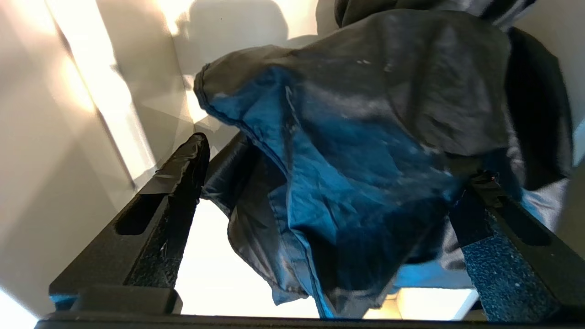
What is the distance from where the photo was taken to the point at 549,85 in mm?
115

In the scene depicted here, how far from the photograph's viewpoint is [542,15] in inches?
5.07

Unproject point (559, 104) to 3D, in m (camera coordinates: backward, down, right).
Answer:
(-0.113, -0.024, 0.103)

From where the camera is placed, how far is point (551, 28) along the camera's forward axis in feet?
0.408

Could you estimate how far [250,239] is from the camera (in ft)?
0.373

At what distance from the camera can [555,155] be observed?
11.2cm

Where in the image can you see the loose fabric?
(366, 114)

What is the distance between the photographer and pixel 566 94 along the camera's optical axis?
11.4cm

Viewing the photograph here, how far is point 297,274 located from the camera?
0.105 meters

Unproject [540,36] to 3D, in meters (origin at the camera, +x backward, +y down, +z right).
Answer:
(-0.129, -0.057, 0.109)

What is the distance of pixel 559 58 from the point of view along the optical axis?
4.71 inches
